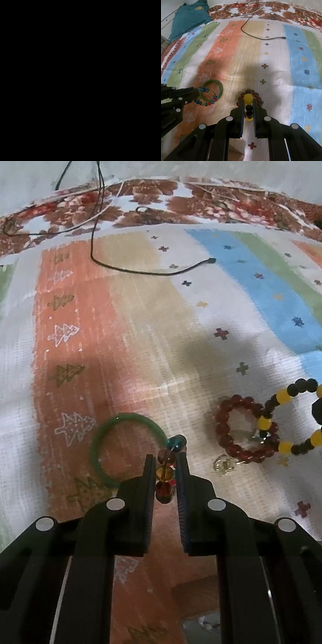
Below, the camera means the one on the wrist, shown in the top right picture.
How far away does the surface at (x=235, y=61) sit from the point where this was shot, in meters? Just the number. 0.290
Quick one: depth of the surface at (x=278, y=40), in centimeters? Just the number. 31.6
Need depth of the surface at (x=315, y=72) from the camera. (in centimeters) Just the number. 21.9
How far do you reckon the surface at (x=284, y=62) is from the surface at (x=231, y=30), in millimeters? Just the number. 311
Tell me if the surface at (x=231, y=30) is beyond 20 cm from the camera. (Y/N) Y
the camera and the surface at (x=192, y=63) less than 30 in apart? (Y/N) Y
